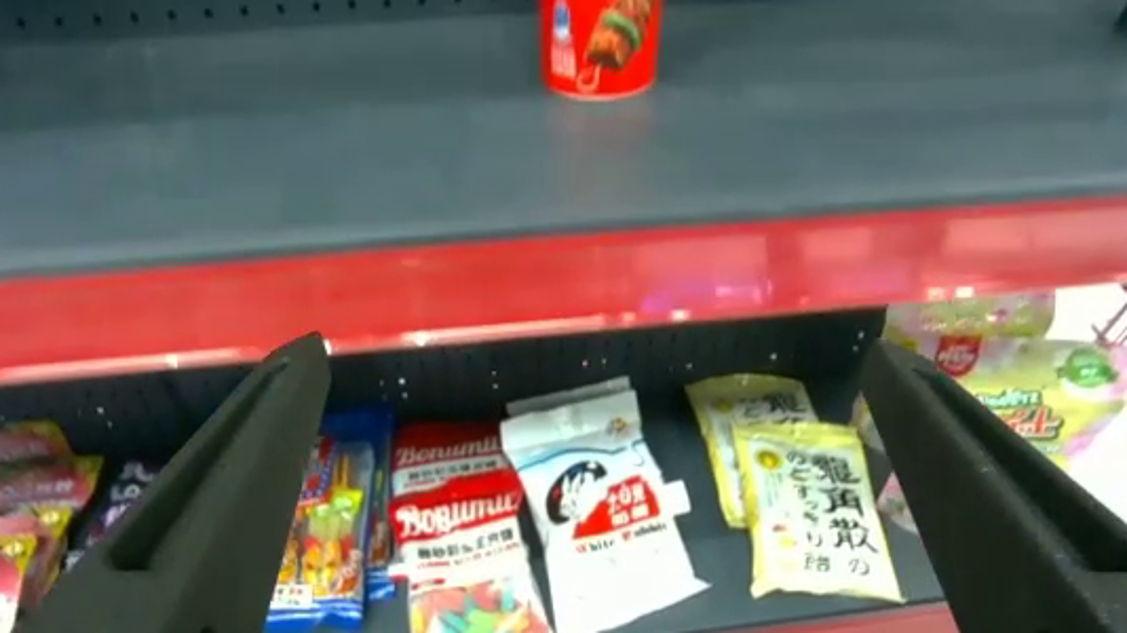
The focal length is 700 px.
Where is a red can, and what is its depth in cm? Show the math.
Location: (579, 43)
Edges: (543, 49), (657, 49)
Apparent size = 657 − 543 = 114 px
Real size ≈ 6.3 cm
Distance = focal length × real size ÷ apparent size = 700 × 6.3 ÷ 114 = 38.7 cm
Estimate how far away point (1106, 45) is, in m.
0.45
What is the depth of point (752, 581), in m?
0.63
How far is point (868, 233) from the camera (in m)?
0.30
